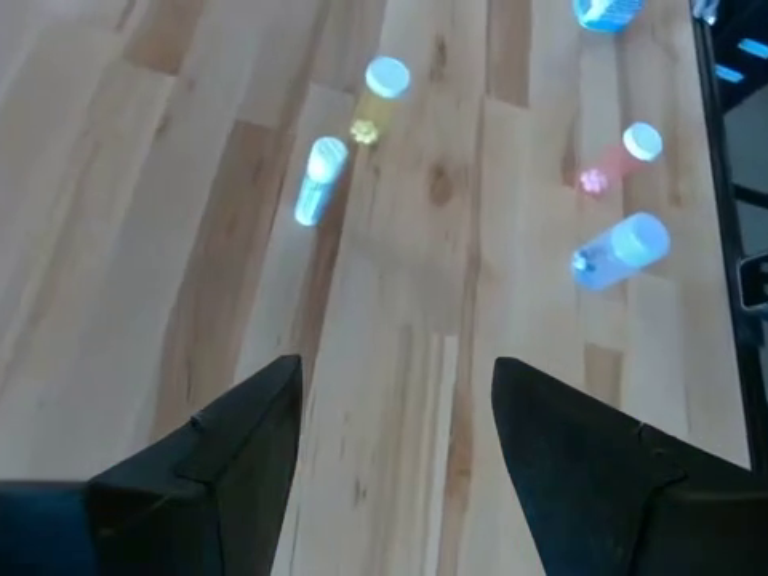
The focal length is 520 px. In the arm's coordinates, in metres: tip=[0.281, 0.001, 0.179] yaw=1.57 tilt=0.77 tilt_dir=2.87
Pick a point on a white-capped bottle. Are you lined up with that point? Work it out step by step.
White-capped bottle: at (629, 247)
Going straight down, the gripper lands at: (292, 458)
Offset right in the image ≈ 0.201 m
Offset up in the image ≈ 0.126 m
Image right, in the arm's axes = (cos(yaw), sin(yaw)) = (cos(1.57), sin(1.57)) = (0.001, 1.000)
Image up, in the arm's axes = (-sin(yaw), cos(yaw)) = (-1.000, 0.001)
Move = offset right · image right + offset up · image up = 0.201 · (0.001, 1.000) + 0.126 · (-1.000, 0.001) = (-0.126, 0.201) m
Goal = tip + move = (0.281, 0.001) + (-0.126, 0.201) = (0.155, 0.202) m
Length of the move = √((-0.126)² + 0.201²) = 0.237 m
Lined up (within 0.02 m)? 0.237 ≥ 0.02, so no
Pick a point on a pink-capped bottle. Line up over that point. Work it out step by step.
Pink-capped bottle: at (636, 151)
Going straight down, the gripper lands at: (292, 458)
Offset right in the image ≈ 0.219 m
Offset up in the image ≈ 0.200 m
Image right, in the arm's axes = (cos(yaw), sin(yaw)) = (cos(1.57), sin(1.57)) = (0.001, 1.000)
Image up, in the arm's axes = (-sin(yaw), cos(yaw)) = (-1.000, 0.001)
Move = offset right · image right + offset up · image up = 0.219 · (0.001, 1.000) + 0.200 · (-1.000, 0.001) = (-0.200, 0.219) m
Goal = tip + move = (0.281, 0.001) + (-0.200, 0.219) = (0.081, 0.220) m
Length of the move = √((-0.200)² + 0.219²) = 0.297 m
Lined up before moving (within 0.02 m)? 0.297 ≥ 0.02, so no
